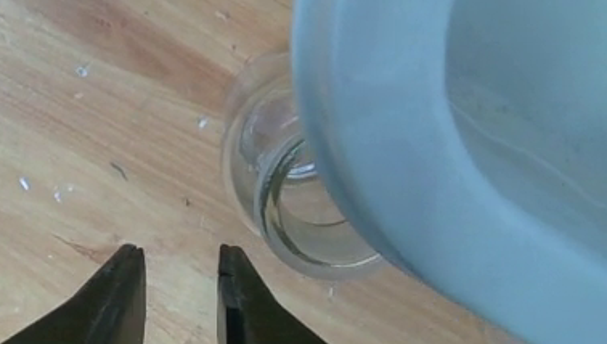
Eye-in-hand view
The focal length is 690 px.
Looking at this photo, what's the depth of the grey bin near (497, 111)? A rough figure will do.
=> 0.22 metres
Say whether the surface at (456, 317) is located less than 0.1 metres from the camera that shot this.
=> No
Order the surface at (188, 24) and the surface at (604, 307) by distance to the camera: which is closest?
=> The surface at (604, 307)
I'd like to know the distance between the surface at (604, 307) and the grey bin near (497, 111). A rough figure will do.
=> 0.15 metres
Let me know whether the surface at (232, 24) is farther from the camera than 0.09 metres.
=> Yes
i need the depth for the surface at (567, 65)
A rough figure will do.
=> 0.22 metres
